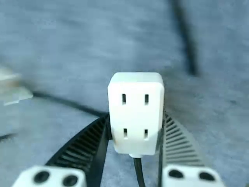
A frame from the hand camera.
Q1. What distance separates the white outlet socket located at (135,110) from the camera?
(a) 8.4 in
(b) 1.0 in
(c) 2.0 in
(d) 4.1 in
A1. (d)

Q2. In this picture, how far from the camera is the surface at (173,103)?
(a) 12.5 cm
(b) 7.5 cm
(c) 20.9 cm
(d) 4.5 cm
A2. (a)

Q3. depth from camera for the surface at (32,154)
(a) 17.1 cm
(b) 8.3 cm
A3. (a)

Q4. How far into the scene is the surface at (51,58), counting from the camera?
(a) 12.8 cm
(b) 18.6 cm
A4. (a)

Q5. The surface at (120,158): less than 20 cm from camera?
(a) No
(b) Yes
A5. (b)

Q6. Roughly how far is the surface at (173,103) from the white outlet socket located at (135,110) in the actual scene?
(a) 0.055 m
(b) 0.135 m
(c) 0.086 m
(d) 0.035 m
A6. (d)

